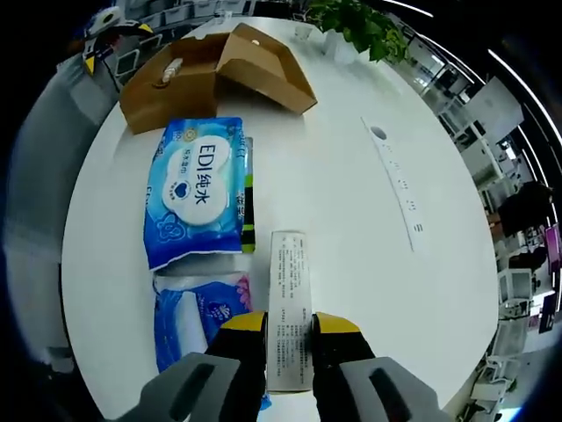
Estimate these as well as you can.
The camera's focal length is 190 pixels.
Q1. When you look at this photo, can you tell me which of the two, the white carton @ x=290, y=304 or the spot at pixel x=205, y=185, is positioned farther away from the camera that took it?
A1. The spot at pixel x=205, y=185 is more distant.

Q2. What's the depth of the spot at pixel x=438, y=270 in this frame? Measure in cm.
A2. The depth is 25.4 centimeters.

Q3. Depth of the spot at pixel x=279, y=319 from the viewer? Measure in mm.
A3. Depth: 102 millimeters.

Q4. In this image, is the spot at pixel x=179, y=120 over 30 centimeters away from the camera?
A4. nope

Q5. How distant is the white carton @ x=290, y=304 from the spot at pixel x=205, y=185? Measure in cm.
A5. Estimated: 13.8 centimeters.

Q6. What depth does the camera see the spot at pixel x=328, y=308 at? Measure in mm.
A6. Depth: 192 millimeters.

